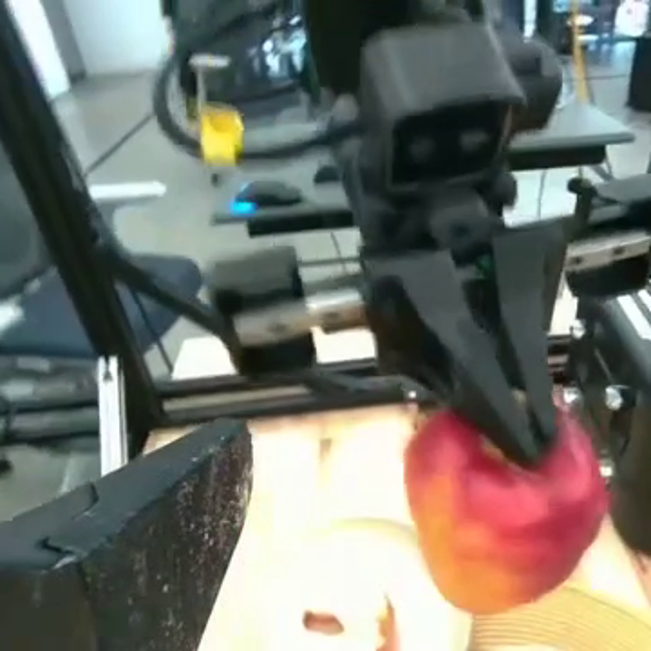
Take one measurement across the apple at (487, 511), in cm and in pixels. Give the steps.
True size ~ 6.9 cm
Opposite edges: (411, 513), (608, 510)
Size in the image = sqrt((608 - 411)**2 + (513 - 510)**2) = 197 px
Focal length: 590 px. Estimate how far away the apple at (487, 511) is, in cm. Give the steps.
Distance = focal length * true size / size in the image = 590 * 6.9 / 197 = 20.7 cm
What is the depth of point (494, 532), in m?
0.19
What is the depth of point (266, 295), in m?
0.21
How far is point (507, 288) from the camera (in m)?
0.21
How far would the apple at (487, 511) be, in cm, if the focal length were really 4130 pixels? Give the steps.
Distance = focal length * true size / size in the image = 4130 * 6.9 / 197 = 144.7 cm
